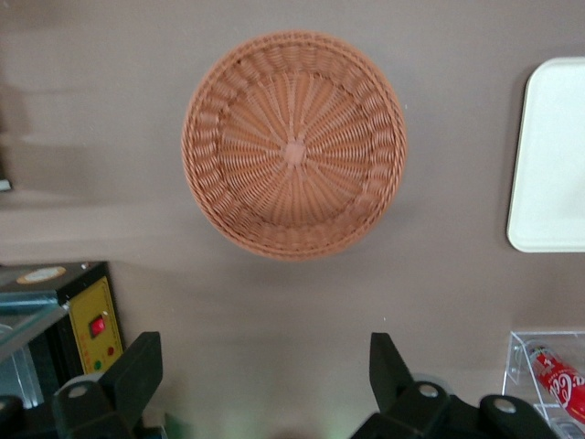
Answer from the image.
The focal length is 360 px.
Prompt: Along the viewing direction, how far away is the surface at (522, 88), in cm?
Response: 47.8 cm

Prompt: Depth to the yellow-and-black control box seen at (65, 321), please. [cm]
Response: 46.8 cm

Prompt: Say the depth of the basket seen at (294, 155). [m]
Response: 0.503 m

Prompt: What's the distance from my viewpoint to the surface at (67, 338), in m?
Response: 0.473 m

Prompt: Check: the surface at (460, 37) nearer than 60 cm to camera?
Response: Yep

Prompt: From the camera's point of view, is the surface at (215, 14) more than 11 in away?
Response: Yep

